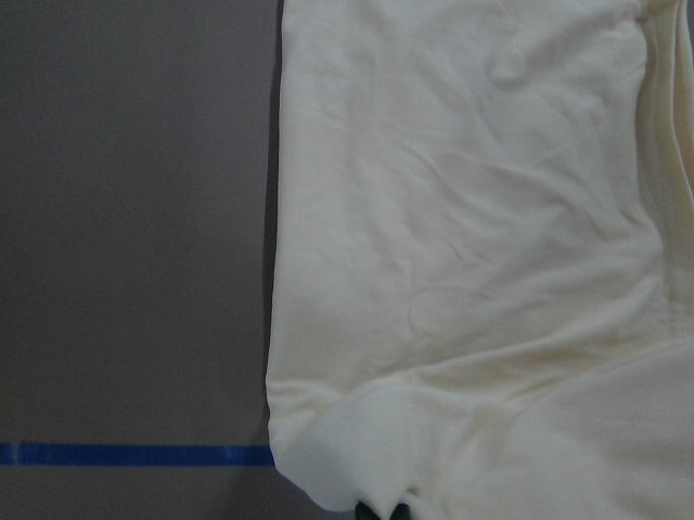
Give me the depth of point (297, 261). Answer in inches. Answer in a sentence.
The z-distance from the camera to point (297, 261) is 10.5 in.
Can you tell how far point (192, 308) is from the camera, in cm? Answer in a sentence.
From the viewpoint of this photo, point (192, 308) is 26.3 cm away.
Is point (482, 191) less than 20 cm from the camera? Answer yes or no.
no
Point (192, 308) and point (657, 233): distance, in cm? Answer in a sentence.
Between point (192, 308) and point (657, 233), the distance is 29.8 cm.
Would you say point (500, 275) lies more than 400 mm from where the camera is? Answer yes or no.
no
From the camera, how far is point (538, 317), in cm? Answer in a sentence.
The estimated depth of point (538, 317) from the camera is 29.5 cm.
